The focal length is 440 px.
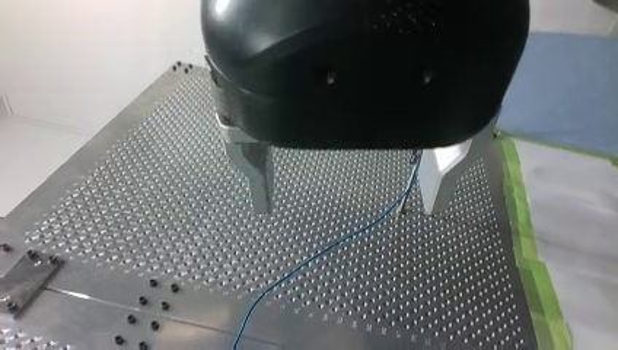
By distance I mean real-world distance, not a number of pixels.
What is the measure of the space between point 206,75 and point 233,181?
16.87 inches

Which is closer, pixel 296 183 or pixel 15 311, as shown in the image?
pixel 15 311

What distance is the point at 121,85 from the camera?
1754 mm

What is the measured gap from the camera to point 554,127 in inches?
46.09

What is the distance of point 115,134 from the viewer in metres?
0.85

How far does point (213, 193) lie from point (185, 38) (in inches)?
40.40

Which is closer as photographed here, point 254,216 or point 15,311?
point 15,311

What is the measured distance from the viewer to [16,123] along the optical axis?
1942mm

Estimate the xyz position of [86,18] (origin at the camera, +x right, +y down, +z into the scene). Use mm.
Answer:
(-817, -613, 1597)

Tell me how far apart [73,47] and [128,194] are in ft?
4.11

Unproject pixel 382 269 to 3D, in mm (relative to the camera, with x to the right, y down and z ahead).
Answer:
(105, 123, 681)

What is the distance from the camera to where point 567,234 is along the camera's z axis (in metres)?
0.82

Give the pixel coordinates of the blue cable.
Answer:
(325, 248)

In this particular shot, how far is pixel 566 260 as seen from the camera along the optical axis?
761 mm

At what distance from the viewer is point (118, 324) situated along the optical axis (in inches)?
21.58

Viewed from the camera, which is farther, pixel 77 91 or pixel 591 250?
pixel 77 91

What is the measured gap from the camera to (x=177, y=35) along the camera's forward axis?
1.58m

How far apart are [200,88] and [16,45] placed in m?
1.16
